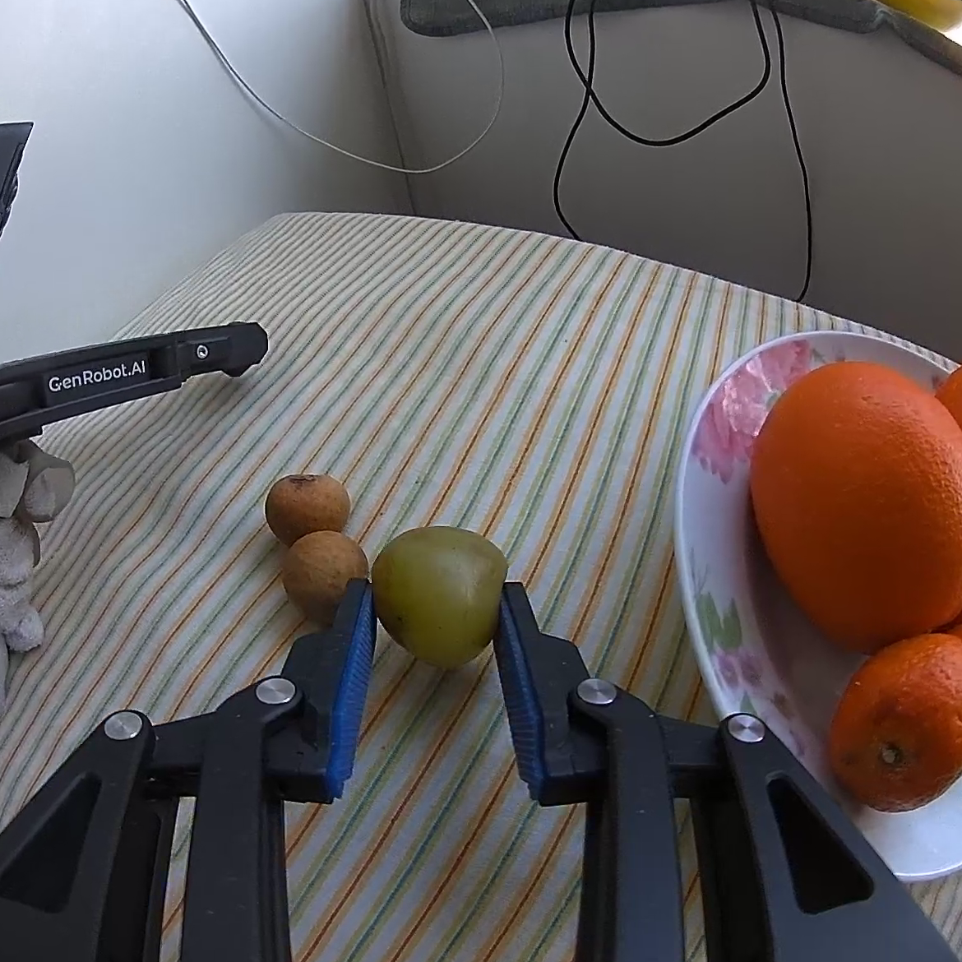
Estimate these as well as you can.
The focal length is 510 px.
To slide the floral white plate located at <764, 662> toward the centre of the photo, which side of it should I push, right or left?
Right
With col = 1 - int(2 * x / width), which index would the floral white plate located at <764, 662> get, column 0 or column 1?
Column 0
